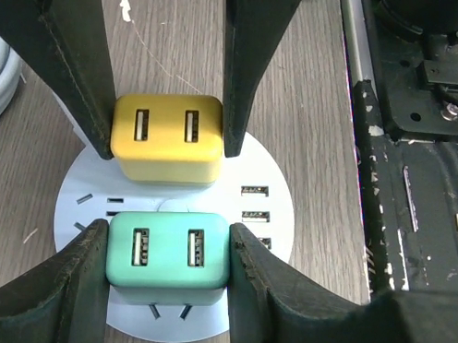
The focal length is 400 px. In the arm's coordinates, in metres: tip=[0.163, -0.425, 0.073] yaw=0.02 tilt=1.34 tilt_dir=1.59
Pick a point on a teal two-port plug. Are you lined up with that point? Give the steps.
Teal two-port plug: pixel (168, 247)
Where the gripper would land if lowered straight down: (165, 230)
Error right in the image ≈ 0.001 m
Error up in the image ≈ -0.012 m
Image right, in the arm's axes = (cos(yaw), sin(yaw)) = (cos(0.02), sin(0.02)) = (1.000, 0.020)
Image up, in the arm's axes = (-sin(yaw), cos(yaw)) = (-0.020, 1.000)
Move = error right × image right + error up × image up = 0.001 × (1.000, 0.020) + (-0.012) × (-0.020, 1.000) = (0.001, -0.012) m
Goal = tip + move = (0.163, -0.425) + (0.001, -0.012) = (0.164, -0.437) m
Length of the move = √(0.001² + (-0.012)²) = 0.012 m
Lined up (within 0.02 m)? 0.012 < 0.02, so yes
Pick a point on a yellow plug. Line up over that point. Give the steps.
Yellow plug: pixel (165, 138)
Where the gripper would land if lowered straight down: (165, 230)
Error right in the image ≈ 0.000 m
Error up in the image ≈ 0.026 m
Image right, in the arm's axes = (cos(yaw), sin(yaw)) = (cos(0.02), sin(0.02)) = (1.000, 0.020)
Image up, in the arm's axes = (-sin(yaw), cos(yaw)) = (-0.020, 1.000)
Move = error right × image right + error up × image up = 0.000 × (1.000, 0.020) + 0.026 × (-0.020, 1.000) = (-0.001, 0.026) m
Goal = tip + move = (0.163, -0.425) + (-0.001, 0.026) = (0.162, -0.399) m
Length of the move = √((-0.001)² + 0.026²) = 0.026 m
Lined up before the move (within 0.02 m)? 0.026 ≥ 0.02, so no
